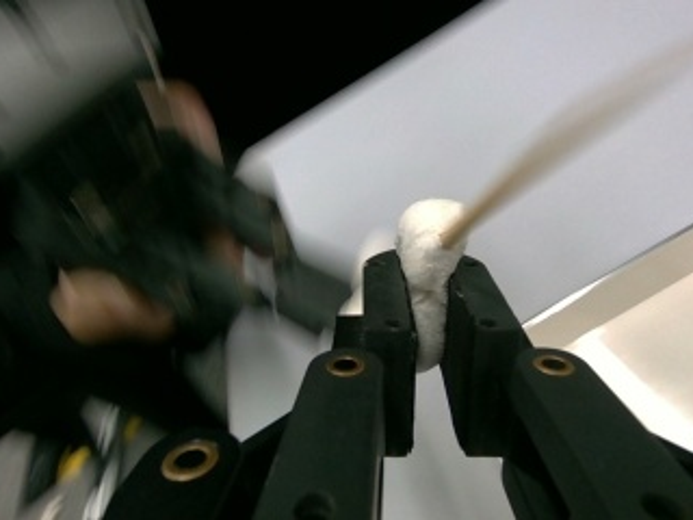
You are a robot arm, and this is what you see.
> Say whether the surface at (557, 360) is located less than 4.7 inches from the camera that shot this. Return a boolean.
true
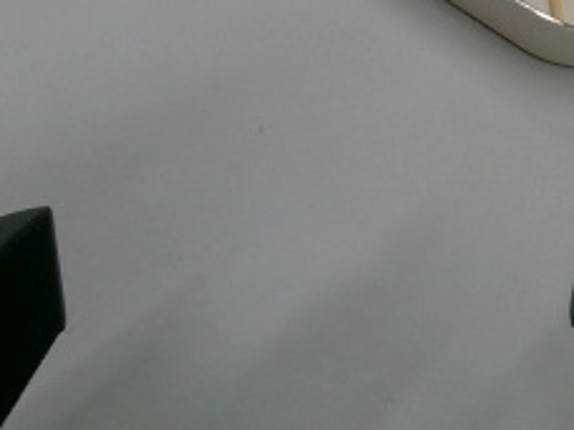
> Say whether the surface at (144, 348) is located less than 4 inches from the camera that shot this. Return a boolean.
false
